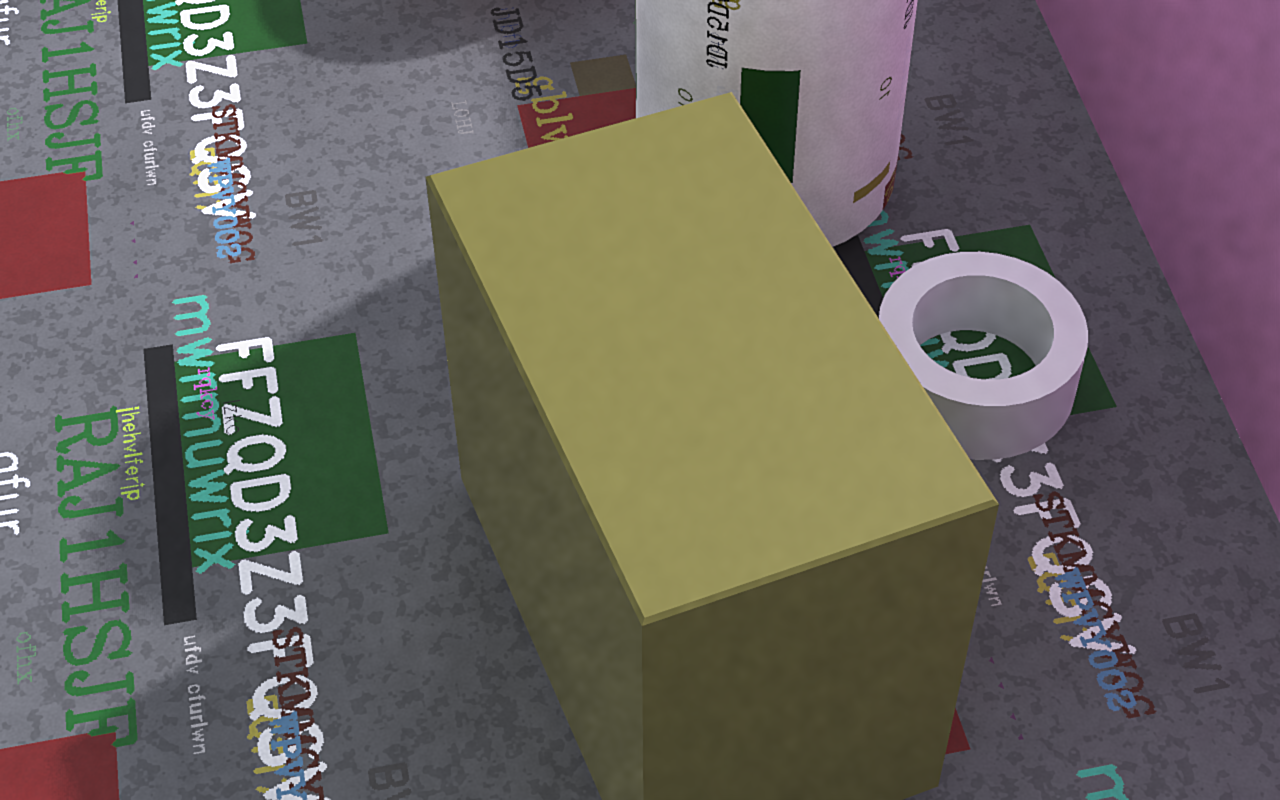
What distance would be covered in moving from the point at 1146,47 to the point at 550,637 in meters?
0.209

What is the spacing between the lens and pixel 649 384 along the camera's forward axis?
0.348m

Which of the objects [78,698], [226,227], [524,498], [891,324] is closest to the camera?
[524,498]

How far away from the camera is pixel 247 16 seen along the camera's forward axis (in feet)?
1.837

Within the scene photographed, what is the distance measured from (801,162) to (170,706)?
0.609 feet

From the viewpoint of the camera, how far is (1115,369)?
47.5 centimetres

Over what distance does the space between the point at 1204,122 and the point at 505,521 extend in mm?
184

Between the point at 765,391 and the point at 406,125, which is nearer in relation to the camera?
the point at 765,391

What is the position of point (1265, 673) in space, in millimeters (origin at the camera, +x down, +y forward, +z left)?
(57, 421, -130)

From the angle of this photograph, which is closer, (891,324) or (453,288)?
(453,288)

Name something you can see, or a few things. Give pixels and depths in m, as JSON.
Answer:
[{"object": "box", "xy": [705, 467], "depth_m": 0.336}]

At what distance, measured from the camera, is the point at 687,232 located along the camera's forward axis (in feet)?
1.219

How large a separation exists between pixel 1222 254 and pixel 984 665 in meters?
0.112

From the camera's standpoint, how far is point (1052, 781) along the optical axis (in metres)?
0.405

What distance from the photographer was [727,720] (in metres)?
0.350

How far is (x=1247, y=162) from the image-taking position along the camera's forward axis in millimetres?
437

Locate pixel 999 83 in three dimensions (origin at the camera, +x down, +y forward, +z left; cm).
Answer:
(-8.5, 54.0, -9.6)

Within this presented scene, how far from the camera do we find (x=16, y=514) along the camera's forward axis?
0.449 meters
